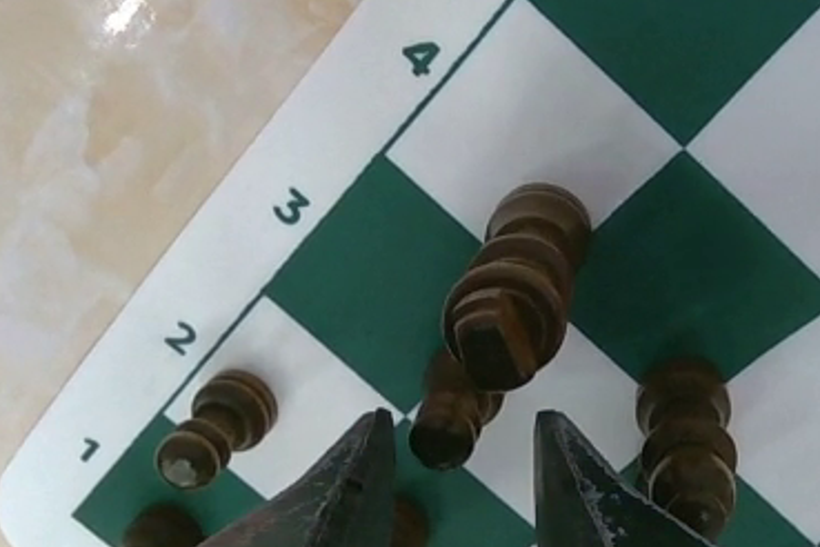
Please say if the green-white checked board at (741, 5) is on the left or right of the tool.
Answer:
Right.
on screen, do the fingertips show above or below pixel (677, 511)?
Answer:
Above.
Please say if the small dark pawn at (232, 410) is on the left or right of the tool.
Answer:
Left.
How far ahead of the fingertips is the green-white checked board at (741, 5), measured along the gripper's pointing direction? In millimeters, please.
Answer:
44 millimeters.
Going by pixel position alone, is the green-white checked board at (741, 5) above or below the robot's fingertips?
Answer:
Above.
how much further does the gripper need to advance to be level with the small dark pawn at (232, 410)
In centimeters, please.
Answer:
1.2 centimeters.
